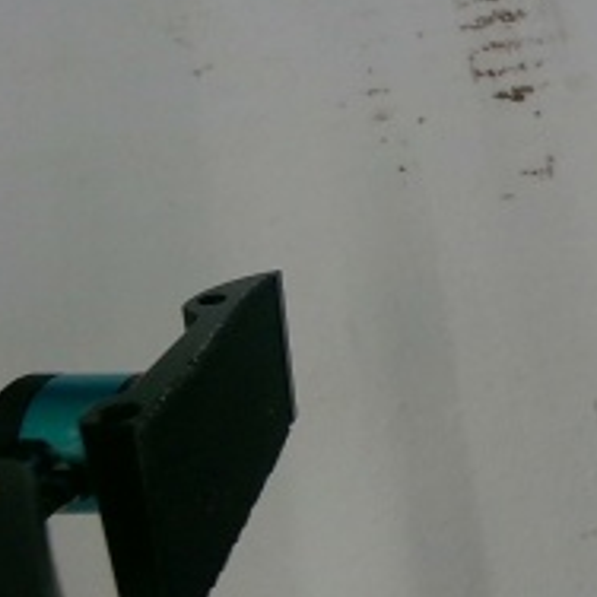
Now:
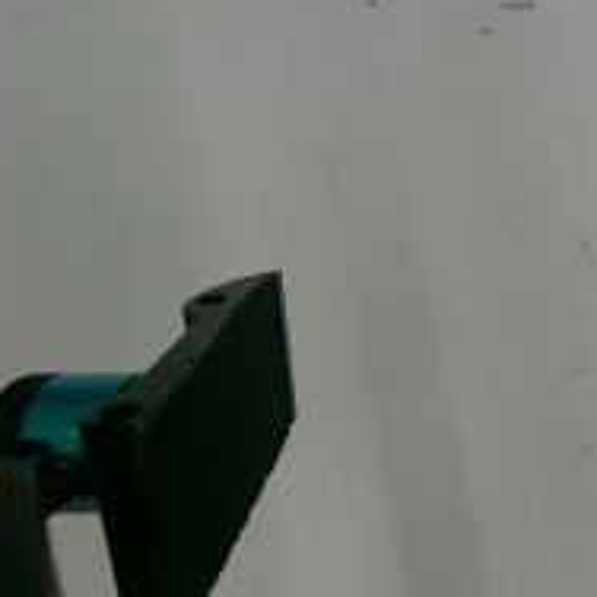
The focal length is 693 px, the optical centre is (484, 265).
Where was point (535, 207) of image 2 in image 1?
[549, 369]
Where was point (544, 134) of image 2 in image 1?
[560, 297]
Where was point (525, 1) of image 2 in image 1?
[546, 168]
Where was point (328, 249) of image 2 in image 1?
[349, 407]
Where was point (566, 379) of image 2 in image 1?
[575, 543]
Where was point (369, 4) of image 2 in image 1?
[400, 171]
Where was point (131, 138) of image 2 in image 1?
[171, 296]
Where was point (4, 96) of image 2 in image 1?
[59, 256]
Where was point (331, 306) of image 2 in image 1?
[349, 464]
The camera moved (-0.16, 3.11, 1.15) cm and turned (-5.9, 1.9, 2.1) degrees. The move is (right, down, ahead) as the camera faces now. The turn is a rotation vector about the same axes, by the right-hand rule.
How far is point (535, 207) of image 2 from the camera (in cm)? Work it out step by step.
Same point in image 1: (549, 369)
Lens distortion: small
Without the rotation = (549, 369) rotated by (5.9, -1.9, -2.1) degrees = (528, 295)
Shift in y = 295 - 207 = 88 px
Pixels from centre = 295 - 265 = 30 px
Depth = (focal length * move down - pixels from centre * move ahead) / shift = (693 * 3.11 - 30 * 1.15) / 88 = (2155.23 - 34.5) / 88 = 2120.73 / 88 = 24.1 cm
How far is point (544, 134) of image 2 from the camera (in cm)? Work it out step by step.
Same point in image 1: (560, 297)
Lens distortion: small
Without the rotation = (560, 297) rotated by (5.9, -1.9, -2.1) degrees = (537, 223)
Shift in y = 223 - 134 = 89 px
Pixels from centre = 223 - 265 = -42 px
Depth = (focal length * move down - pixels from centre * move ahead) / shift = (693 * 3.11 - (-42) * 1.15) / 89 = (2155.23 - (-48.3)) / 89 = 2203.53 / 89 = 24.8 cm
